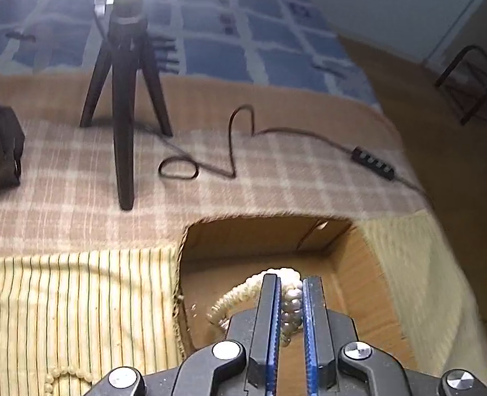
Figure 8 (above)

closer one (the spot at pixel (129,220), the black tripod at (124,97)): the black tripod at (124,97)
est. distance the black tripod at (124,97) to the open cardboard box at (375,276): 26.9 centimeters
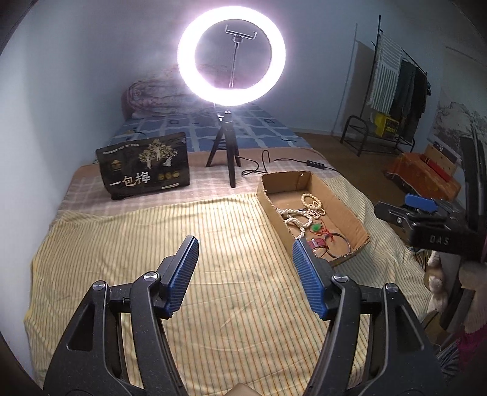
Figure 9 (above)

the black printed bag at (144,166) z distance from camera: 41.9 centimeters
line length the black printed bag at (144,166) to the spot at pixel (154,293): 42.2 centimeters
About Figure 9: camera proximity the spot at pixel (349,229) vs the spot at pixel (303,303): the spot at pixel (303,303)
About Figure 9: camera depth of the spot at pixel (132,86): 84.7 centimeters
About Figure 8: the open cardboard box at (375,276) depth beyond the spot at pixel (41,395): 8.4 centimeters
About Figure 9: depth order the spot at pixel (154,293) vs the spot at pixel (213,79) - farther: the spot at pixel (213,79)
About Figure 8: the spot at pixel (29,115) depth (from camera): 34.1 centimeters
